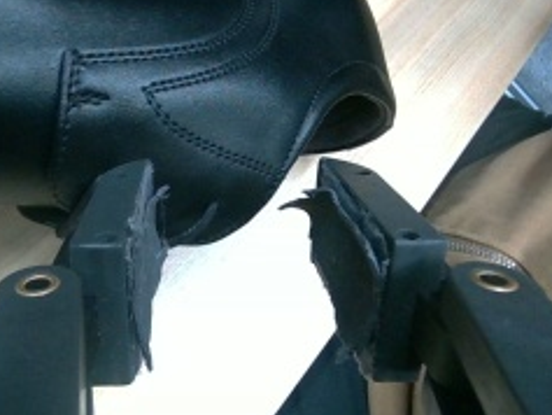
Verify: the surface at column 269, row 290 has smaller depth from the camera than the surface at column 543, row 341. Answer yes or no. Answer: no
Which one is more distant from the lens: the surface at column 187, row 339 or the surface at column 117, row 178? Answer: surface at column 187, row 339
Check: the surface at column 429, row 17 nearer than 21 cm to camera? Answer yes or no. Answer: no
Is the surface at column 68, row 82 or the surface at column 432, row 339 the nearer one? Answer: surface at column 432, row 339
Measure how far the surface at column 117, row 178 and the surface at column 68, row 82 are from each other. I need it in centimeters. Answer: 2.7
